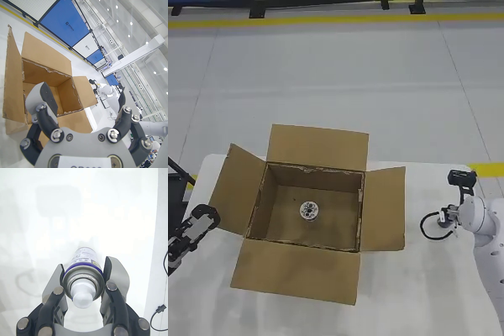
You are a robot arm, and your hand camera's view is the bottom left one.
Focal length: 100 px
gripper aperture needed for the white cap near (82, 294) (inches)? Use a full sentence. The physical width of the white cap near (82, 294) comes out to 0.8 in.
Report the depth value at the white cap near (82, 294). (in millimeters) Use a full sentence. The range from the camera to the white cap near (82, 294) is 77 mm.
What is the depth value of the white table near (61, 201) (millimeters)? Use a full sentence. Along the camera's viewing axis, the white table near (61, 201) is 157 mm out.
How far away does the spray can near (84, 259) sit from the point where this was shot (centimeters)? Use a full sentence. In camera coordinates, the spray can near (84, 259) has a depth of 10.8 cm.
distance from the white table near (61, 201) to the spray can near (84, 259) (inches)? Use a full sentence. The 3D distance between the white table near (61, 201) and the spray can near (84, 259) comes to 4.3 in.
